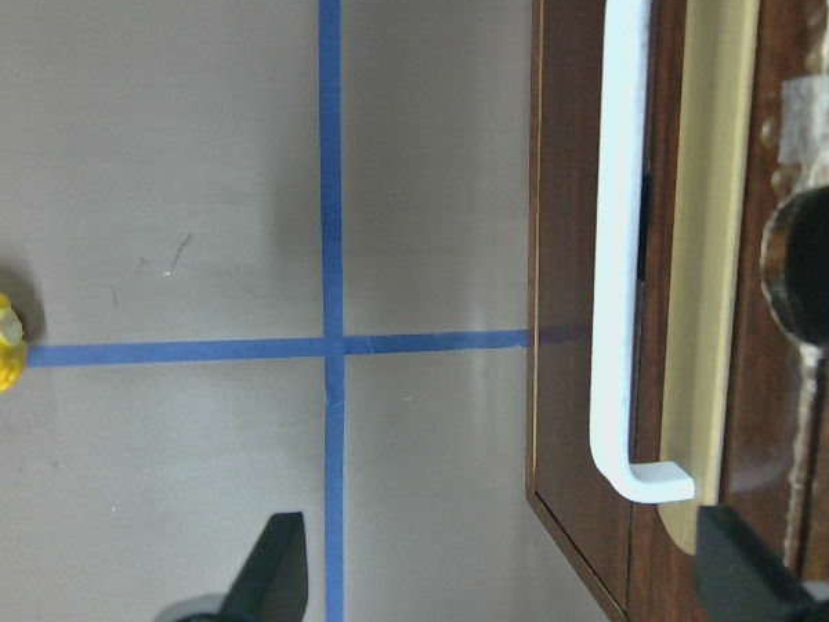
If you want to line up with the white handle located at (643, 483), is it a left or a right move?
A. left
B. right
B. right

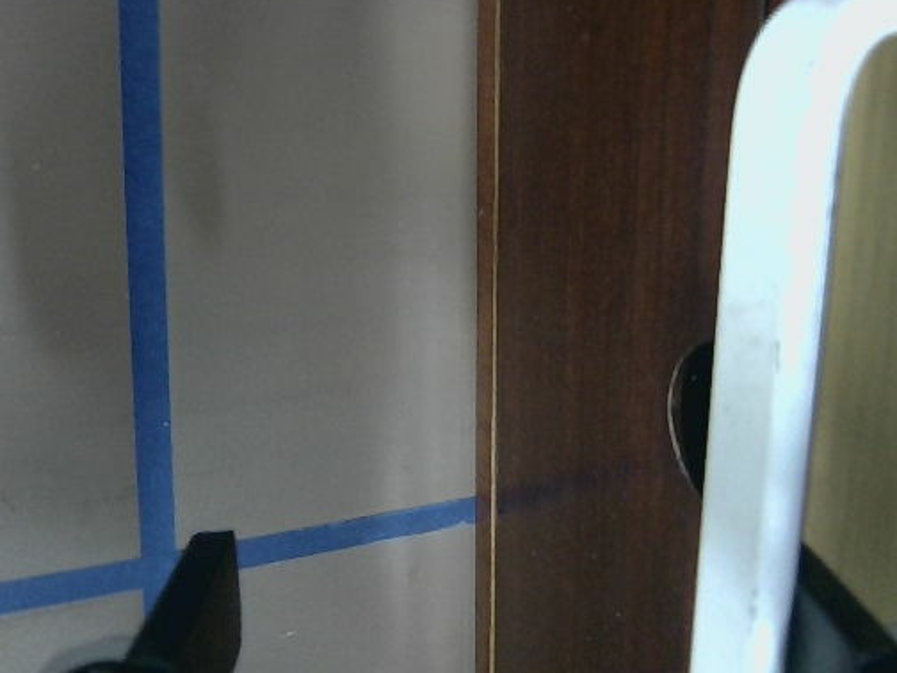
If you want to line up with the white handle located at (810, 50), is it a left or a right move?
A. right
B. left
A. right

